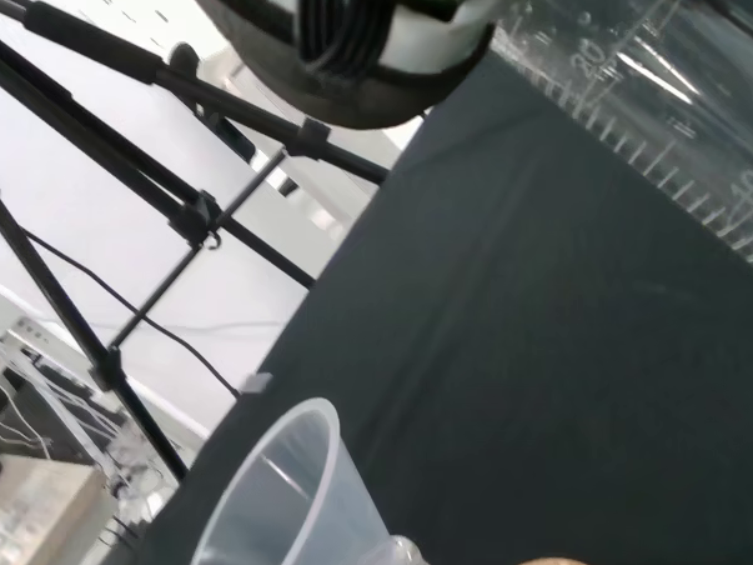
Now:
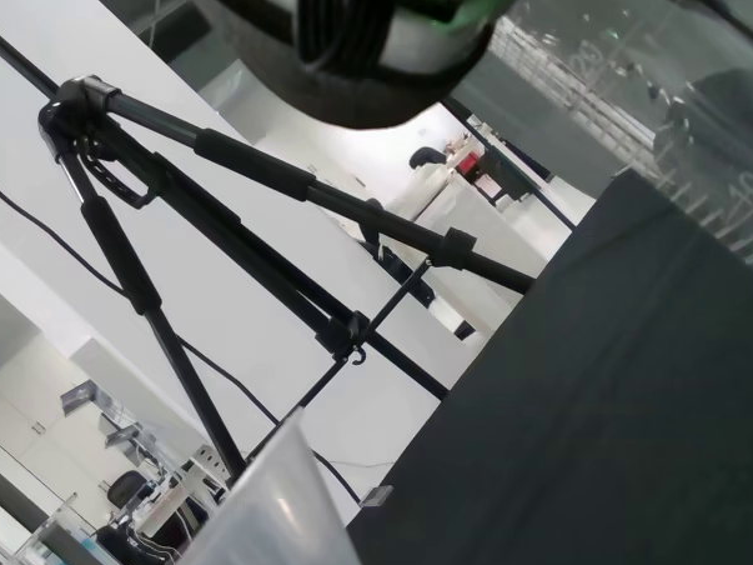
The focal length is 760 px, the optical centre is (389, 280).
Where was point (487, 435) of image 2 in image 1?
[362, 329]
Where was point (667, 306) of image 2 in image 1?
[523, 219]
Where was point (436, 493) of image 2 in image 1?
[318, 381]
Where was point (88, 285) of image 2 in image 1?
out of view
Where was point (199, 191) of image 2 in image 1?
[26, 67]
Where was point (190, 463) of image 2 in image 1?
[7, 334]
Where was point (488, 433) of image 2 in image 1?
[363, 326]
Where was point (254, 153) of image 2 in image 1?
[93, 30]
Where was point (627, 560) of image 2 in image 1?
[506, 447]
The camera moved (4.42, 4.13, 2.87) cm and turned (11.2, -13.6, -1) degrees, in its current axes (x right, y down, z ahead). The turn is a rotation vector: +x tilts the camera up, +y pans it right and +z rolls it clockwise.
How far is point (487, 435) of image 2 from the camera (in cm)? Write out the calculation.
Match in image 1: (362, 329)
Lens distortion: small
Corrected for the turn = (362, 329) rotated by (-11.2, 13.6, 1) degrees = (545, 487)
Disparity in x = 545 - 487 = 58 px
Pixels from centre = 545 - 389 = 156 px
Depth = (focal length * move right - pixels from centre * move ahead) / disparity = (760 * 4.42 - 156 * 2.87) / 58 = (3359.2 - 447.72) / 58 = 2911.48 / 58 = 50.2 cm
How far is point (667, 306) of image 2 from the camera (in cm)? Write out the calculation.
Match in image 1: (523, 219)
Lens distortion: small
Corrected for the turn = (523, 219) rotated by (-11.2, 13.6, 1) degrees = (722, 374)
Disparity in y = 374 - 306 = 68 px
Pixels from centre = 374 - 280 = 94 px
Depth = (focal length * move down - pixels from centre * move ahead) / disparity = (760 * 4.13 - 94 * 2.87) / 68 = (3138.8 - 269.78) / 68 = 2869.02 / 68 = 42.2 cm
